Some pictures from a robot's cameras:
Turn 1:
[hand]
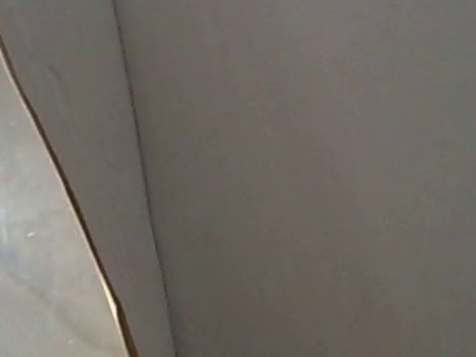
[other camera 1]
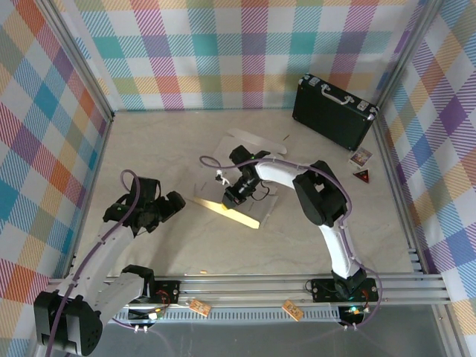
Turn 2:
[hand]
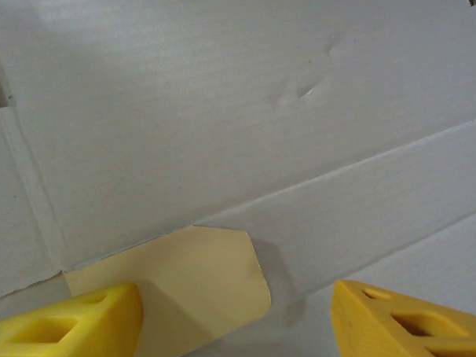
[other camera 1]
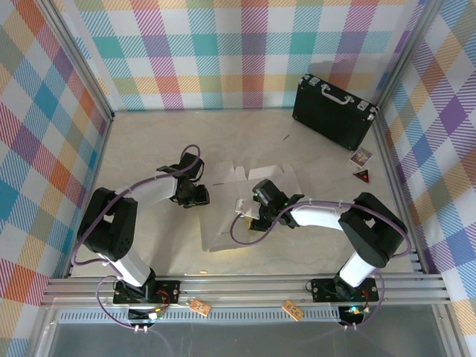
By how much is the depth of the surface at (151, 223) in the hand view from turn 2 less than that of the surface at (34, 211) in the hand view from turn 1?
3.4 cm
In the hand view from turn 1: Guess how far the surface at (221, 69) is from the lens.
About 10.5 cm
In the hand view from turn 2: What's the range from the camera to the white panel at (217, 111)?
About 10.8 cm
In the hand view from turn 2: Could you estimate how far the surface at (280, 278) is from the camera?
About 11.0 cm
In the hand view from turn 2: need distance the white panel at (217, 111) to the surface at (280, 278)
About 6.3 cm
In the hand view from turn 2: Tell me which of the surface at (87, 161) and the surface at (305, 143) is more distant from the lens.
The surface at (305, 143)
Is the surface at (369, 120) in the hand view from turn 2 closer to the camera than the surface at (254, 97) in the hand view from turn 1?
No
